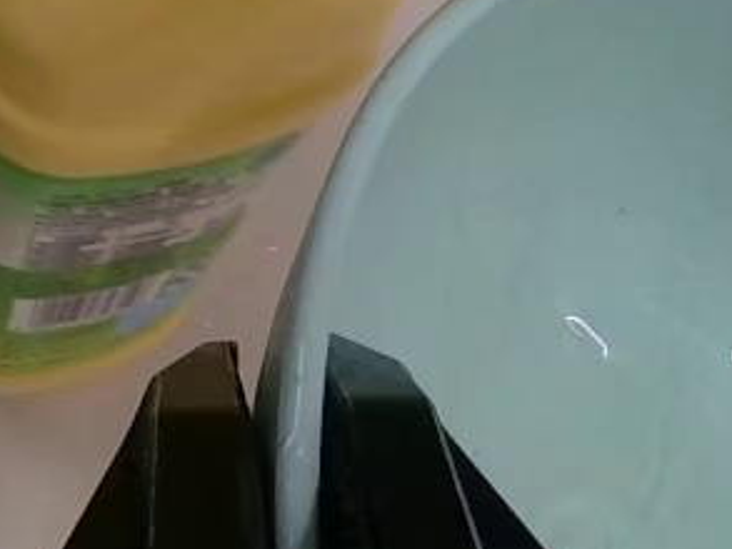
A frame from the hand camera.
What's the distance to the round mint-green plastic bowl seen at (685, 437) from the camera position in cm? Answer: 14.7 centimeters
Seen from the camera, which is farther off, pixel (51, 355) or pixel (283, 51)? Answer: Pixel (51, 355)
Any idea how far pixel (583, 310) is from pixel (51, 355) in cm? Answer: 9.1 centimeters
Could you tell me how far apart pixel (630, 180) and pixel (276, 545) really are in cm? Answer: 8.8 centimeters
